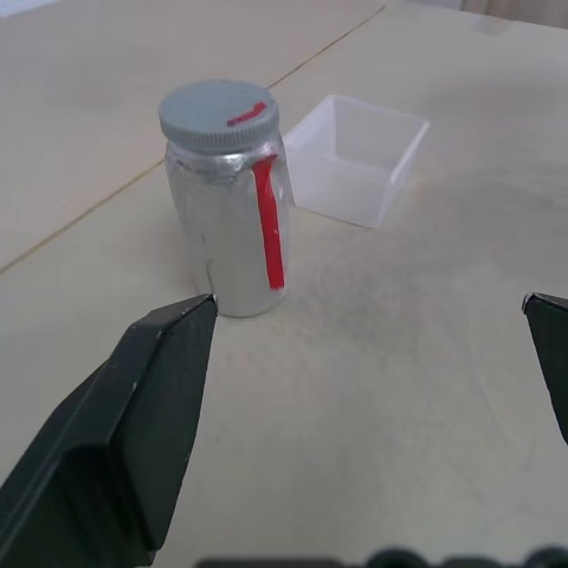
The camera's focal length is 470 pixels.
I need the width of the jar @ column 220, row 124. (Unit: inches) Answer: 2.1 in
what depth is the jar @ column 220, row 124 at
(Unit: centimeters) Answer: 18.3 cm
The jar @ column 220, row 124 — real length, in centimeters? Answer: 11.4 cm
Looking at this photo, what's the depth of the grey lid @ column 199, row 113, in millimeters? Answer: 188 mm
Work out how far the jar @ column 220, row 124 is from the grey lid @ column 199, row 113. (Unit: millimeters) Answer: 13 mm
